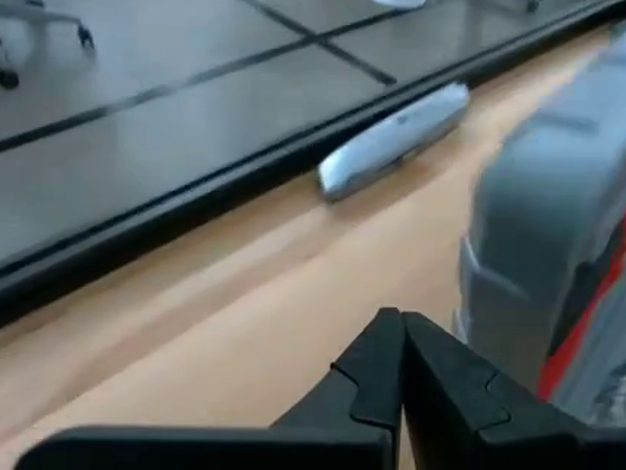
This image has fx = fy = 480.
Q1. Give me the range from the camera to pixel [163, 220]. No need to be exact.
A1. Roughly 26 cm

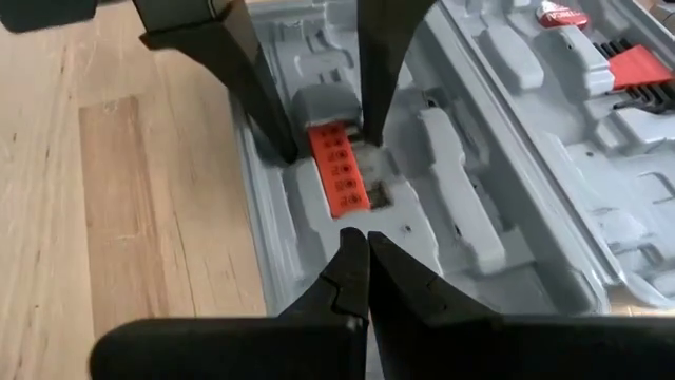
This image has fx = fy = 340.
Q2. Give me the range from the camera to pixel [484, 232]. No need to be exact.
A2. Roughly 14 cm

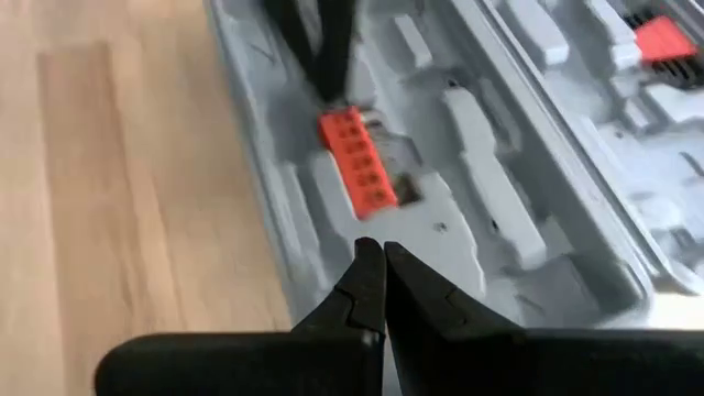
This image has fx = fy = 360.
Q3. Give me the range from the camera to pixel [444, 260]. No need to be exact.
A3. Roughly 13 cm

